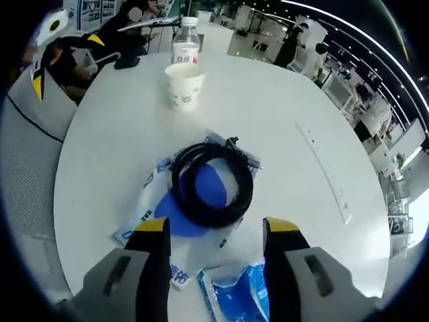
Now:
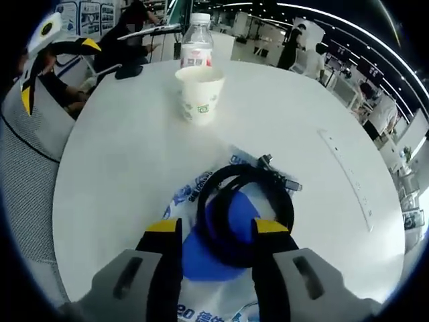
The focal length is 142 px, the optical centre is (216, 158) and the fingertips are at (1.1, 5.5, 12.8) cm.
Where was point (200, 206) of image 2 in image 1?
[174, 173]
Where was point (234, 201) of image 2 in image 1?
[202, 172]
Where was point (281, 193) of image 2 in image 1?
[243, 169]
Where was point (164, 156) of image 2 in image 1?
[152, 135]
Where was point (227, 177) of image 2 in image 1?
[200, 153]
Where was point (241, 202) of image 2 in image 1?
[210, 173]
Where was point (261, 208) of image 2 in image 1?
[227, 181]
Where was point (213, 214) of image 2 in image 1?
[186, 180]
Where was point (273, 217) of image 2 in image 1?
[236, 189]
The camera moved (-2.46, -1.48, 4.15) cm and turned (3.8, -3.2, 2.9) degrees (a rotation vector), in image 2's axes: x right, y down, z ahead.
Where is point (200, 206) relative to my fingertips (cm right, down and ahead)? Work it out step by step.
In image 1: (174, 173)
Lens distortion: too large to triangulate
Estimated depth ≈ 13.8 cm
Right of the camera ≈ -1.7 cm
Down from the camera ≈ 4.9 cm
From the fingertips = (right, down, depth) - fingertips = (-1.7, 4.9, 13.8) - (1.1, 5.5, 12.8) = (-2.8, -0.6, 1.0) cm
Between the fingers? maybe
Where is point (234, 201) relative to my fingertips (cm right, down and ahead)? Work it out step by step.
In image 1: (202, 172)
Lens distortion: small
Corrected for the turn = (202, 172) rotated by (-3.8, 3.2, -2.9) degrees = (211, 182)
Shift in x = 211 - 234 = -23 px
Pixels from centre = 211 - 216 = -5 px
Depth = (focal length * move right - pixels from centre * move ahead) / shift = (142 * (-2.46) - (-5) * 4.15) / (-23) = (-349.32 - (-20.75)) / (-23) = -328.57 / (-23) = 14.3 cm
Right of the camera ≈ 1.8 cm
Down from the camera ≈ 4.5 cm
From the fingertips = (right, down, depth) - fingertips = (1.8, 4.5, 14.3) - (1.1, 5.5, 12.8) = (0.7, -1.0, 1.5) cm
Between the fingers? no
